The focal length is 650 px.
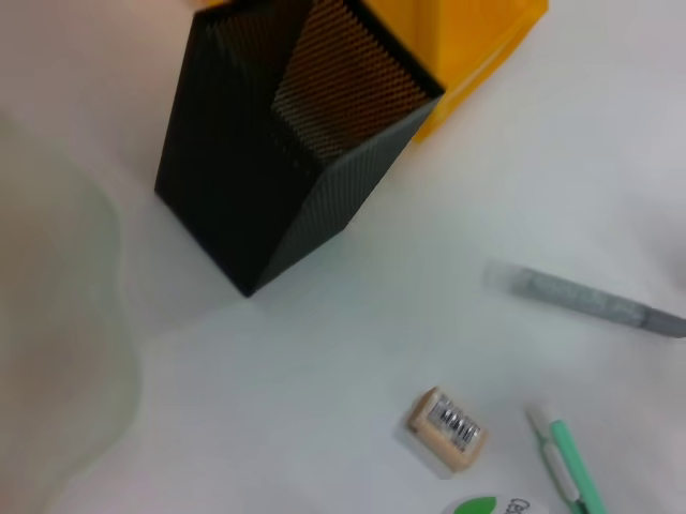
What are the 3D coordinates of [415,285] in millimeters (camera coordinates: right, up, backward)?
(42, -14, -345)

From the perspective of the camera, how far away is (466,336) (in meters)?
0.342

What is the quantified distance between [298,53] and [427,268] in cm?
13.1

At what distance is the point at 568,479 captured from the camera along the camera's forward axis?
0.321 metres

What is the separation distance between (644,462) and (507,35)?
0.242 m

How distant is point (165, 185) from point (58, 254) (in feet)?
0.194

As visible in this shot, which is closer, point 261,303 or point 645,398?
point 261,303

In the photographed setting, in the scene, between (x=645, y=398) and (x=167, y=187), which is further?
(x=645, y=398)

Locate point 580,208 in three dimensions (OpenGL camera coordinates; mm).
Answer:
(155, 33, -418)

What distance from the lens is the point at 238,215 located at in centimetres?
27.2

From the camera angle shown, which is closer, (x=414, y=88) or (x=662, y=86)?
(x=414, y=88)

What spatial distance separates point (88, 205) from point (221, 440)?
4.57 inches

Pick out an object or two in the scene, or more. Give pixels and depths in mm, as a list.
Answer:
- pen holder (281, 149): 228 mm
- eraser (448, 429): 298 mm
- yellow trash can (472, 38): 406 mm

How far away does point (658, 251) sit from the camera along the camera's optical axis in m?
0.425

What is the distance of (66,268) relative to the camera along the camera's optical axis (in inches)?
10.61

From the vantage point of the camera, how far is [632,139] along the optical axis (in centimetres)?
47.1

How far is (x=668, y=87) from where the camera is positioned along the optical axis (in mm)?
519

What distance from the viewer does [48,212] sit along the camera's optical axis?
0.262 meters
